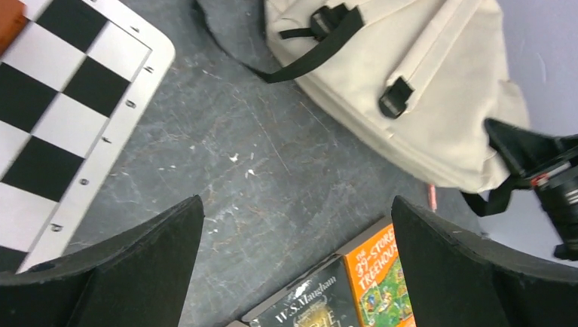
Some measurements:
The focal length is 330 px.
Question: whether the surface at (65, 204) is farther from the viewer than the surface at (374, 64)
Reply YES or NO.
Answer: NO.

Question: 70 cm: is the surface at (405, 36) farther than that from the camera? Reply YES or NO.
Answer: NO.

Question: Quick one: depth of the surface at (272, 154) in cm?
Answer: About 37.7 cm.

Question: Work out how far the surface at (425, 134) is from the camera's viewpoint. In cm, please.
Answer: About 37.0 cm.

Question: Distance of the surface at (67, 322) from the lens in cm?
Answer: About 6.4 cm.

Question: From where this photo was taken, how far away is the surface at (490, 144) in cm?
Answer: About 39.0 cm.

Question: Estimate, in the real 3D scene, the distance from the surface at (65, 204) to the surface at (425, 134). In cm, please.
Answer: About 35.2 cm.

